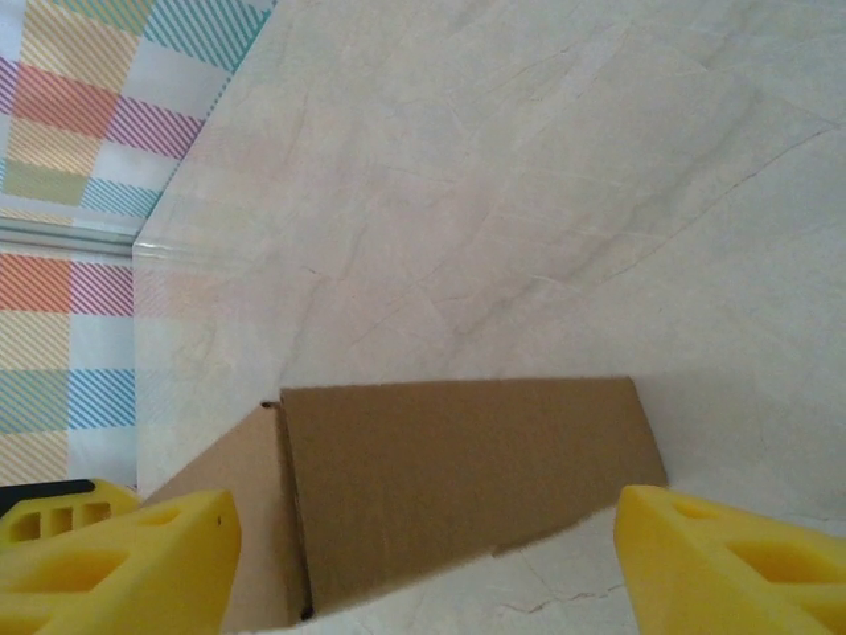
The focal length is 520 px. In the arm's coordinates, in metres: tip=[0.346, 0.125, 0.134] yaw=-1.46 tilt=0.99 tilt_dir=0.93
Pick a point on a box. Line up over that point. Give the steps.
Box: at (368, 488)
Where the gripper would land: (695, 456)
Offset right in the image ≈ -0.014 m
Offset up in the image ≈ 0.004 m
Image right, in the arm's axes = (cos(yaw), sin(yaw)) = (cos(-1.46), sin(-1.46)) = (0.111, -0.994)
Image up, in the arm's axes = (-sin(yaw), cos(yaw)) = (0.994, 0.111)
Move = offset right * image right + offset up * image up = -0.014 * (0.111, -0.994) + 0.004 * (0.994, 0.111) = (0.002, 0.014) m
Goal = tip + move = (0.346, 0.125) + (0.002, 0.014) = (0.348, 0.139) m
Distance to move = sqrt(0.002^2 + 0.014^2) = 0.014 m
Lined up before moving (within 0.02 m)? 0.014 < 0.02, so yes
